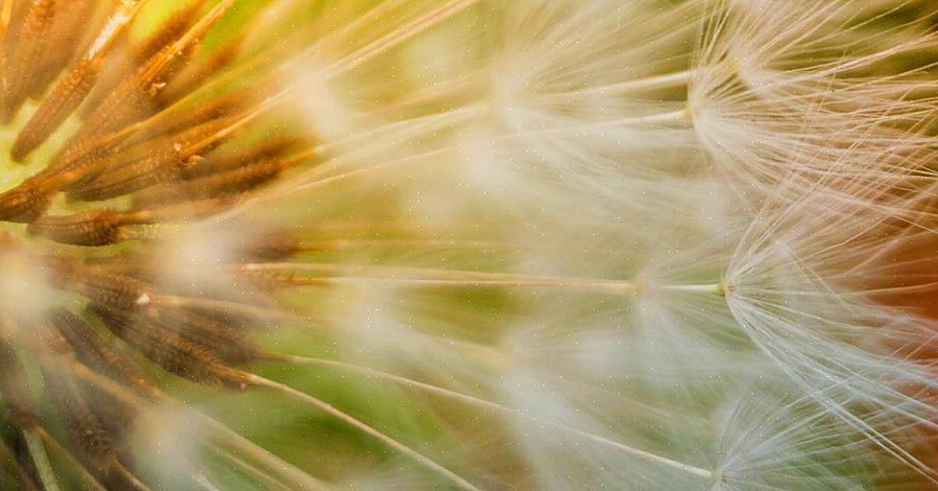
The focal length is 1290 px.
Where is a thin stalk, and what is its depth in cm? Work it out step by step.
Pixel: (466, 279)
Opposite edges: (236, 266), (721, 287)
Span in the image = sqrt((721 - 236)^2 + (287 - 266)^2) = 485 px
Actual span: about 1.0 cm
Distance from the camera = focal length * actual span / span in the image = 1290 * 1.0 / 485 = 2.7 cm
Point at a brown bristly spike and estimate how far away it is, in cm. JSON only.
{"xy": [116, 223], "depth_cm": 2.6}
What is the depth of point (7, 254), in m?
0.026
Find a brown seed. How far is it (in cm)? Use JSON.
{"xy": [167, 349], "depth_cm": 2.6}
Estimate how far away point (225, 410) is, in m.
0.027
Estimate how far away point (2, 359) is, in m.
0.026
